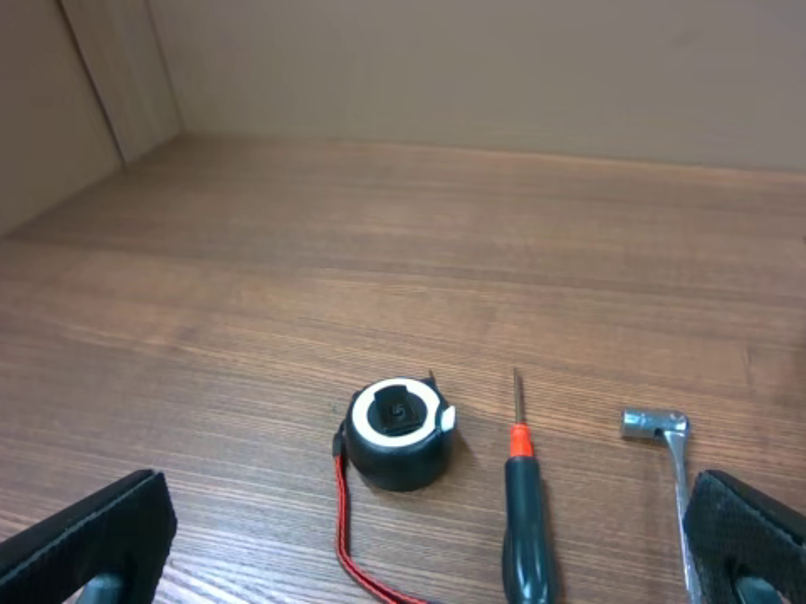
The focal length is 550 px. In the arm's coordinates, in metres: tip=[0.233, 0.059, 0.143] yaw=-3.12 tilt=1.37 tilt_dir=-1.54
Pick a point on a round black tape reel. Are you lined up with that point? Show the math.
Round black tape reel: at (402, 416)
Spot straight below the gripper: below the picture
Error right in the picture ≈ -0.020 m
Error up in the picture ≈ 0.126 m
Picture right, in the arm's axes = (cos(yaw), sin(yaw)) = (cos(-3.12), sin(-3.12)) = (-1.000, -0.022)
Picture up, in the arm's axes = (-sin(yaw), cos(yaw)) = (0.022, -1.000)
Move = error right * picture right + error up * picture up = -0.020 * (-1.000, -0.022) + 0.126 * (0.022, -1.000) = (0.023, -0.126) m
Goal = tip + move = (0.233, 0.059) + (0.023, -0.126) = (0.256, -0.067) m
Length of the move = sqrt(0.023^2 + (-0.126)^2) = 0.128 m
Lined up (within 0.02 m)? 0.128 >= 0.02, so no
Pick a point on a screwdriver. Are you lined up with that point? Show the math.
Screwdriver: at (528, 567)
Spot straight below the gripper: below the picture
Error right in the picture ≈ 0.034 m
Error up in the picture ≈ 0.054 m
Picture right, in the arm's axes = (cos(yaw), sin(yaw)) = (cos(-3.12), sin(-3.12)) = (-1.000, -0.022)
Picture up, in the arm's axes = (-sin(yaw), cos(yaw)) = (0.022, -1.000)
Move = error right * picture right + error up * picture up = 0.034 * (-1.000, -0.022) + 0.054 * (0.022, -1.000) = (-0.033, -0.055) m
Goal = tip + move = (0.233, 0.059) + (-0.033, -0.055) = (0.200, 0.004) m
Length of the move = sqrt((-0.033)^2 + (-0.055)^2) = 0.064 m
Lined up (within 0.02 m)? 0.064 >= 0.02, so no
